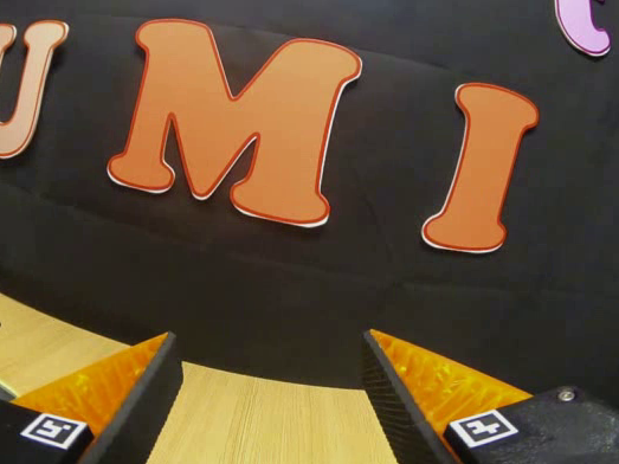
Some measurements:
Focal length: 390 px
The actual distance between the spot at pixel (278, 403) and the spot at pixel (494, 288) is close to 44cm.
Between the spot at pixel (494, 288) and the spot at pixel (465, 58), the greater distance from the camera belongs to the spot at pixel (494, 288).
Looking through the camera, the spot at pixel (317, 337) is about 64cm away.
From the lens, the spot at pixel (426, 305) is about 61cm away.
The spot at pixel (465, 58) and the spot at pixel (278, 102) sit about 31cm from each other.
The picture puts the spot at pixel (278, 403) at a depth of 63cm.
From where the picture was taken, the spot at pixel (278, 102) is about 51cm away.
